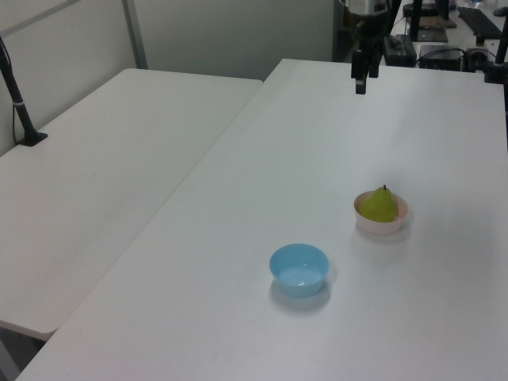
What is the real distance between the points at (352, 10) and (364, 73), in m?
0.131
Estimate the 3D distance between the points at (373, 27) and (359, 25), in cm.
2.8
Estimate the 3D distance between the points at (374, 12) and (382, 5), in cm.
2.1
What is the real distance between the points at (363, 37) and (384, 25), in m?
0.048
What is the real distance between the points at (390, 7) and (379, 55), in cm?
11.8
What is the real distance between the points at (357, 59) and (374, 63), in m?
0.125
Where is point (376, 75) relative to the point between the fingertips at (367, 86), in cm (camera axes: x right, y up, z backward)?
2.6, 2.9, -2.2
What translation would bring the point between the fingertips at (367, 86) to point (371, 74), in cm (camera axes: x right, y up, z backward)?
1.5, 3.3, -2.6
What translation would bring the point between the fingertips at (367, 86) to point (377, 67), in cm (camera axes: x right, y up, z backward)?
2.4, 4.6, -0.9
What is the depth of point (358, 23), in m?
0.999
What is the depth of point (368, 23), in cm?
98.9
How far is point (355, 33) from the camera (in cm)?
101.9
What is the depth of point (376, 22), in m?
0.988
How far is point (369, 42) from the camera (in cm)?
101.1
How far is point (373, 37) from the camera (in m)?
1.005
